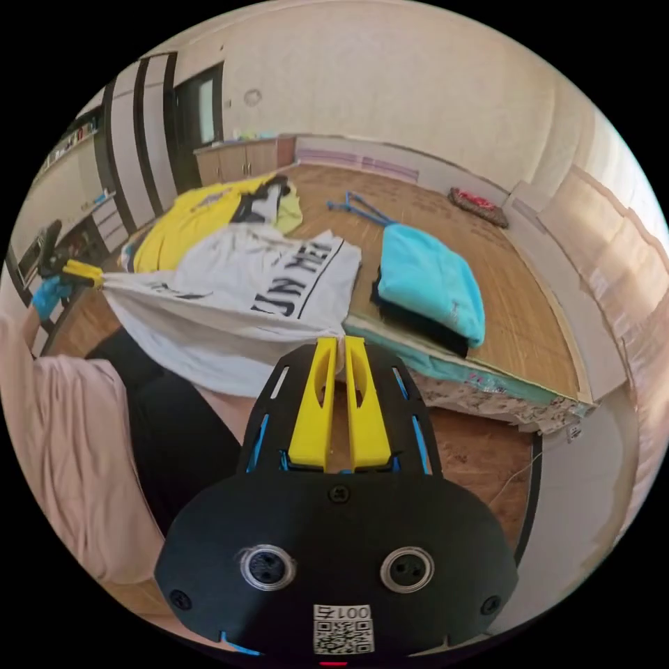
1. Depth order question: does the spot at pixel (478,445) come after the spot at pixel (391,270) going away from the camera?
Yes
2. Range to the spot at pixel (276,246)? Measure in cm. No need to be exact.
56
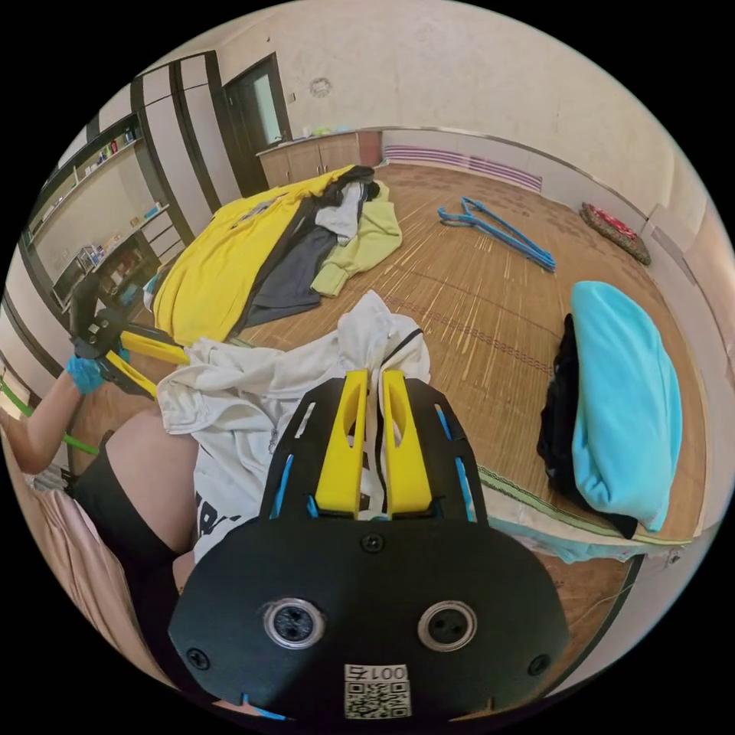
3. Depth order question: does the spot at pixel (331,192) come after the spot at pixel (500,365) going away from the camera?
Yes
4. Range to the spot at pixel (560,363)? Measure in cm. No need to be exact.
25
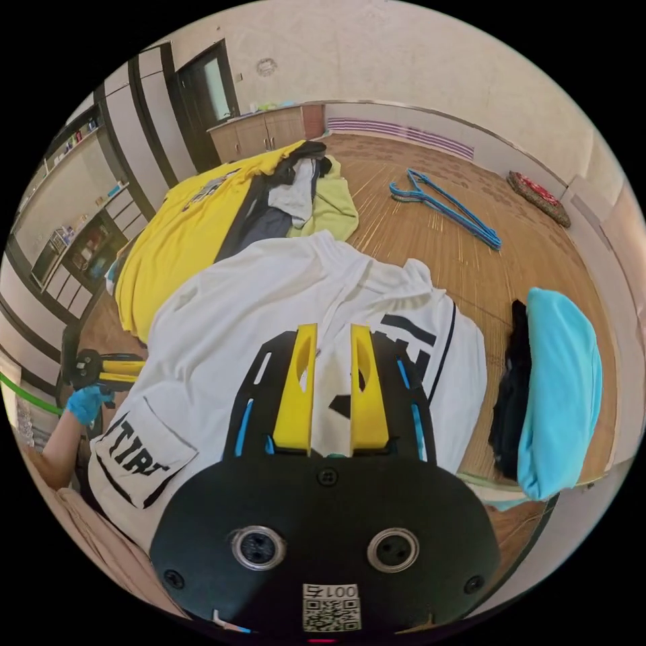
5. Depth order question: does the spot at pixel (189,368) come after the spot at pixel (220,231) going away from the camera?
No
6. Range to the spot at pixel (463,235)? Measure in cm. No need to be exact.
40
